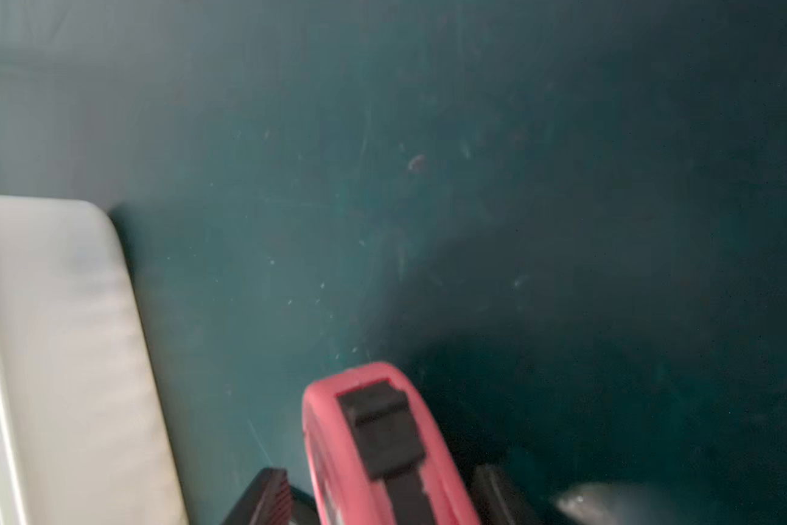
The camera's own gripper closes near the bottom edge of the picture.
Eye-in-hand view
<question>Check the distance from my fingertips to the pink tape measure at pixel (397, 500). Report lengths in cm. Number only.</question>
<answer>2.9</answer>
